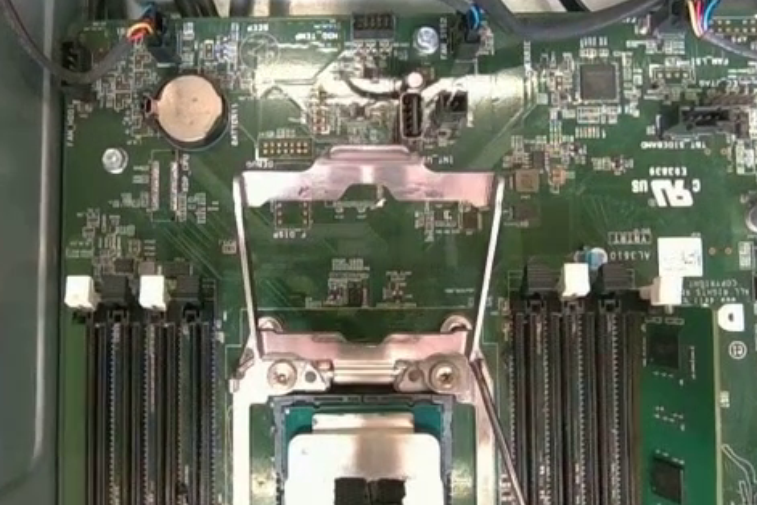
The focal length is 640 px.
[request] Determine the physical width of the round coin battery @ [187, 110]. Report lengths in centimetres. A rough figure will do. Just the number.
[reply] 2
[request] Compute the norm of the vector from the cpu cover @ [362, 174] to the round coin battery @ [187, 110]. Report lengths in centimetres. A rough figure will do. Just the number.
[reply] 6
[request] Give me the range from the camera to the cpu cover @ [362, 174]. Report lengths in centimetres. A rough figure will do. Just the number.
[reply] 18
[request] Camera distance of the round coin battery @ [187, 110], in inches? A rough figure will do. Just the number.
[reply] 7
